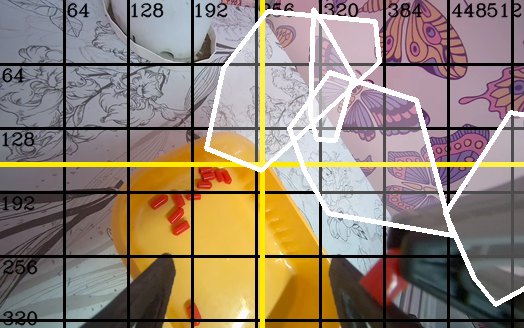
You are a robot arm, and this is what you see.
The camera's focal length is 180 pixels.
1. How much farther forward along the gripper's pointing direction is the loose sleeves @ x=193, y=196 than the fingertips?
The along-axis distance from the fingertips to the loose sleeves @ x=193, y=196 works out to 121 millimeters.
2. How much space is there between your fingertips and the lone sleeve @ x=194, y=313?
From the end effector fingertips to the lone sleeve @ x=194, y=313 it is 145 millimeters.
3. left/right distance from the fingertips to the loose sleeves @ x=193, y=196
The sideways correction needed to align the end effector with the loose sleeves @ x=193, y=196 is 74 millimeters left.
